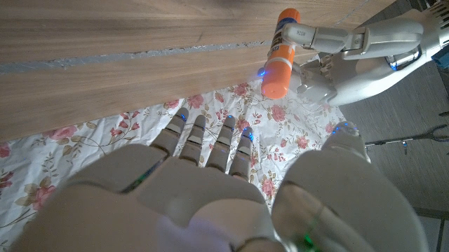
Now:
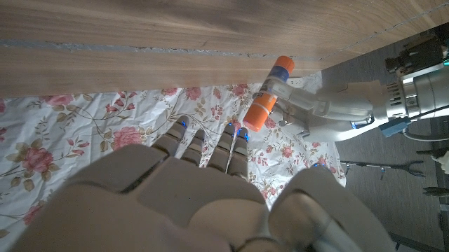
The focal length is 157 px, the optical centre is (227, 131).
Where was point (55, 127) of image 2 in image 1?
[62, 161]
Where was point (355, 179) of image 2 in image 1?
[377, 159]
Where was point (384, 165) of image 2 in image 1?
[405, 138]
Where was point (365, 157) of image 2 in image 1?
[383, 135]
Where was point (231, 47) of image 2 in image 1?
[228, 38]
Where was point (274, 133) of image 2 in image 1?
[285, 125]
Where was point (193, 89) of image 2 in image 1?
[194, 98]
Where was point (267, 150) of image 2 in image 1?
[282, 145]
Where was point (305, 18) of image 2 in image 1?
out of view
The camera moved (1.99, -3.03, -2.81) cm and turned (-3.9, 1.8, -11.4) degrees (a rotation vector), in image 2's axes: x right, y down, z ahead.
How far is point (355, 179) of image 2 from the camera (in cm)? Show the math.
Match in image 1: (377, 159)
Lens distortion: small
With the camera's turn undone = (377, 159) rotated by (3.9, -1.8, 11.4) degrees = (359, 175)
Parallax in x = 359 − 355 = 4 px, too small to triangulate
Depth ≈ 174.3 cm
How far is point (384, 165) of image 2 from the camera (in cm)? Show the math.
Match in image 1: (405, 138)
Lens distortion: small
With the camera's turn undone = (405, 138) rotated by (3.9, -1.8, 11.4) degrees = (389, 160)
Parallax in x = 389 − 384 = 5 px, too small to triangulate
Depth ≈ 147.8 cm
